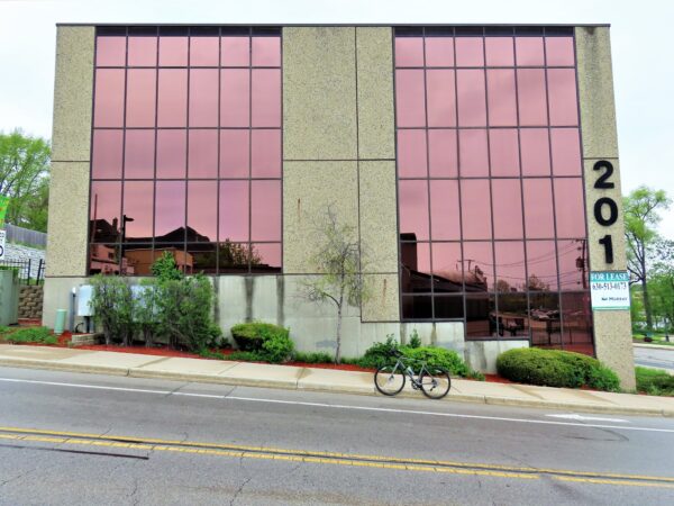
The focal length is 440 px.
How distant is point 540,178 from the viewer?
16281 millimetres

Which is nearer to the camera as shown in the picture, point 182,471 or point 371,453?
point 182,471

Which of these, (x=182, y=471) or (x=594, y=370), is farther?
(x=594, y=370)

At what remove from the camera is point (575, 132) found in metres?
16.4

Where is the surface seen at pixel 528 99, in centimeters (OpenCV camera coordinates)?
(730, -584, 1667)

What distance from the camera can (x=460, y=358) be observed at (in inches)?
570

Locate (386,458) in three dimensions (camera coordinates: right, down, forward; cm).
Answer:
(64, 264, 563)

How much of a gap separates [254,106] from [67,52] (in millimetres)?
7191

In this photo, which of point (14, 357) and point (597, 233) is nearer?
point (14, 357)

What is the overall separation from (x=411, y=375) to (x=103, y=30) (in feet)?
54.8

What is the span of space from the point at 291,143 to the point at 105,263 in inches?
314

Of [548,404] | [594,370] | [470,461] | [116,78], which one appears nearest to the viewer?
[470,461]

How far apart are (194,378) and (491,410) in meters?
6.65

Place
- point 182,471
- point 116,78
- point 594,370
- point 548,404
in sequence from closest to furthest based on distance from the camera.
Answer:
point 182,471 < point 548,404 < point 594,370 < point 116,78

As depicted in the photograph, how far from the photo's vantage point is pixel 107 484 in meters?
4.35

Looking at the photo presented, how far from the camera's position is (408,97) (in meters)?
16.5

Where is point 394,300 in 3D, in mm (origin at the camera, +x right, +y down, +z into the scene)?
(2027, 1673, 15336)

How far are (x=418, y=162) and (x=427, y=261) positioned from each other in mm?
3704

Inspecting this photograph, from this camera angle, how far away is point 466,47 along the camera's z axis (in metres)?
16.8

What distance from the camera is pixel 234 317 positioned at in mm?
15156

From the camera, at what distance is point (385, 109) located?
16219 millimetres

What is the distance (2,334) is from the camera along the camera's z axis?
13703 millimetres

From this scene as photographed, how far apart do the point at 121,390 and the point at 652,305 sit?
73.5 metres
